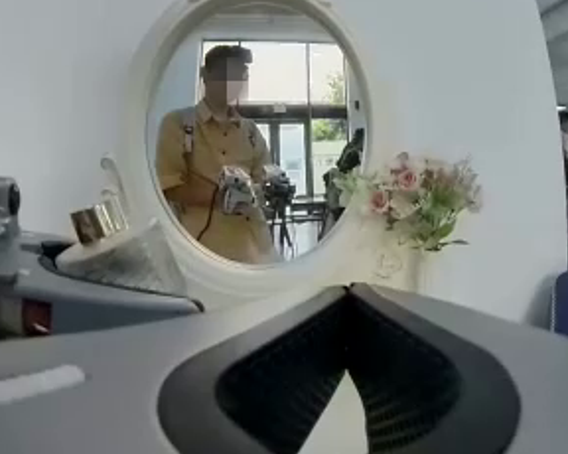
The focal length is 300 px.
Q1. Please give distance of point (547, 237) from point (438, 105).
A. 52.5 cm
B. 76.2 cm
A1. A

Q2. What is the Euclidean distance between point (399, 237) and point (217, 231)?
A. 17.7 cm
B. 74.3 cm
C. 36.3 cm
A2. C

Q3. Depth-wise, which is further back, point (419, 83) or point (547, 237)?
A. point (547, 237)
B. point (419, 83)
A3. A

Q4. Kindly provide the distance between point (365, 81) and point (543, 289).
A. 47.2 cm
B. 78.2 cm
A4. B

